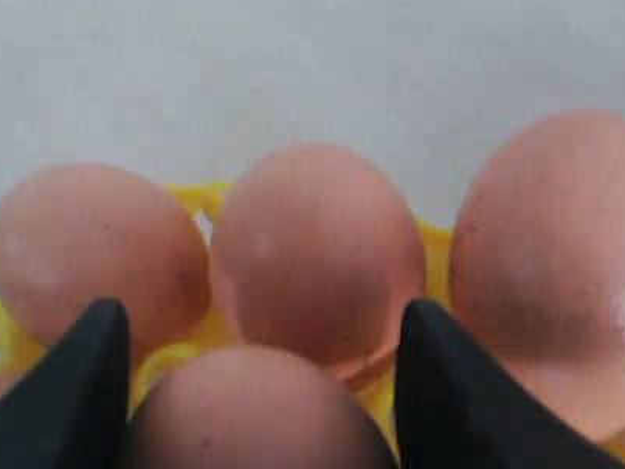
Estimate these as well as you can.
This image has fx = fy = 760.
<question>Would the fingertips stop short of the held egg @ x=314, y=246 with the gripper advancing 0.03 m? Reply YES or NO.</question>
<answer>NO.</answer>
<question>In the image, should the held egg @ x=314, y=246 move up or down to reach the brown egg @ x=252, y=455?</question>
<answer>Down.</answer>
